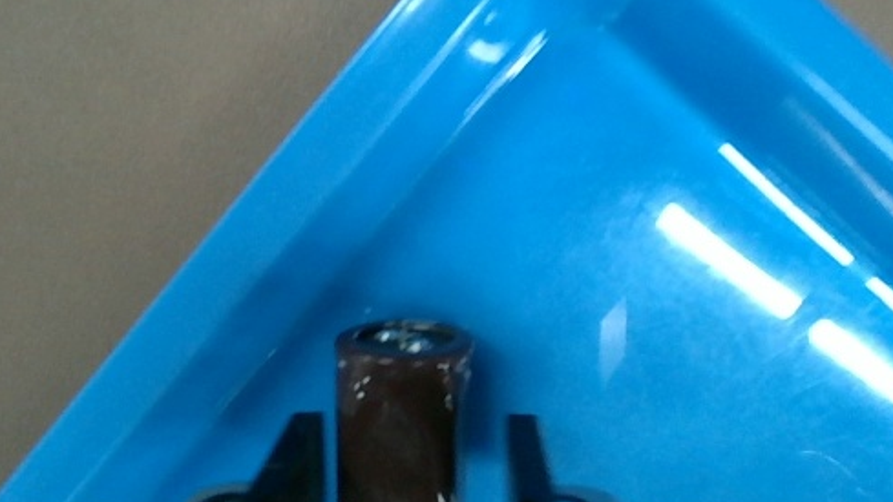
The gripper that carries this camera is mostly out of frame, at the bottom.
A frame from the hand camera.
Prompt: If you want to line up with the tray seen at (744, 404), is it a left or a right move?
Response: Going by the photo, right.

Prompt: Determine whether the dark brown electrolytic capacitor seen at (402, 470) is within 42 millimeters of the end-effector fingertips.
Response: Yes

